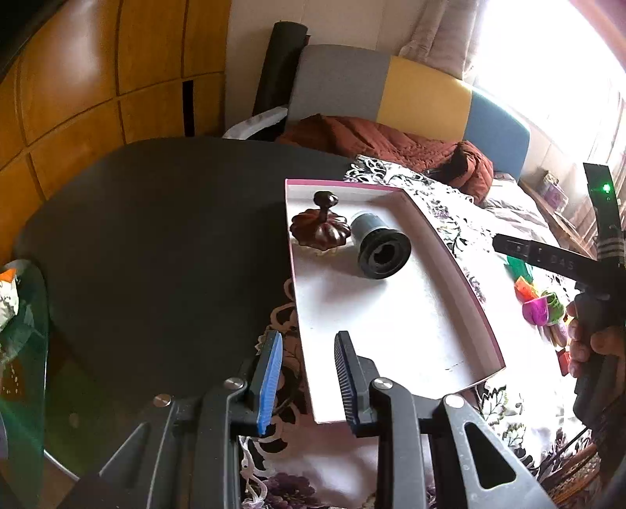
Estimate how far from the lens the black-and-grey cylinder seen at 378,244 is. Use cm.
It's roughly 22.0 cm from the lens.
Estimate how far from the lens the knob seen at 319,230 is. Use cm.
It's roughly 23.4 cm from the lens.
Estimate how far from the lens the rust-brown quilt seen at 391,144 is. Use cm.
It's roughly 68.1 cm from the lens.
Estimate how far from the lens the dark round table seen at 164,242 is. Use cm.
It's roughly 25.0 cm from the lens.
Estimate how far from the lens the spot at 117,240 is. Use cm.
It's roughly 24.3 cm from the lens.
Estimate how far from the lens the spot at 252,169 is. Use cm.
It's roughly 38.6 cm from the lens.
